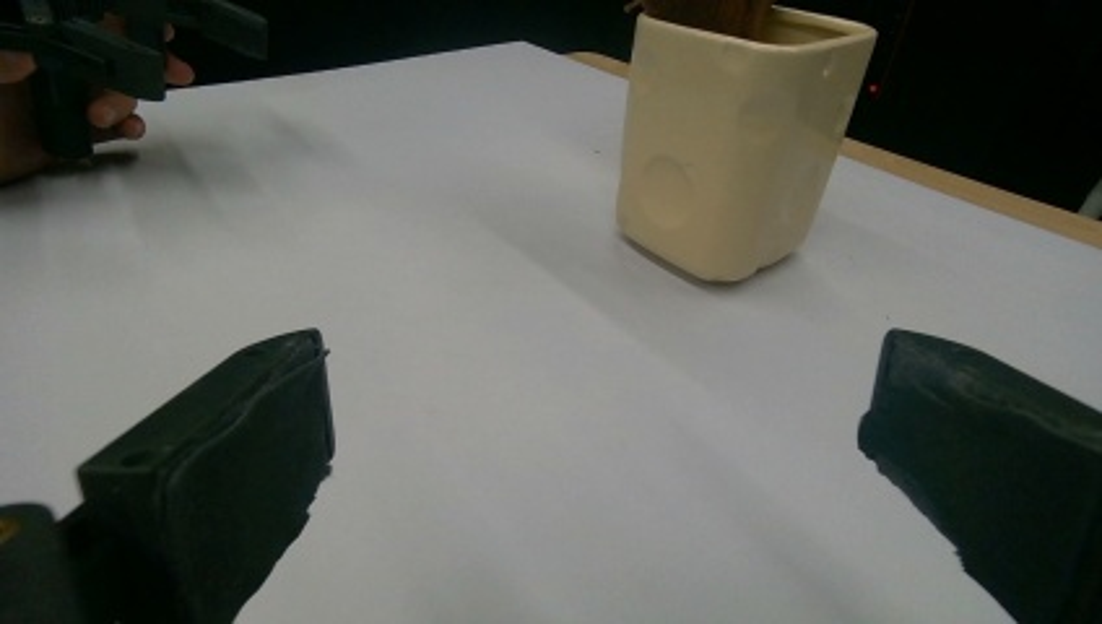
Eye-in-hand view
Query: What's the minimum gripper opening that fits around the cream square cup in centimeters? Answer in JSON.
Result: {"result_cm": 9.5}
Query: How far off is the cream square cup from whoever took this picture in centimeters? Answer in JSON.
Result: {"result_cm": 21.7}
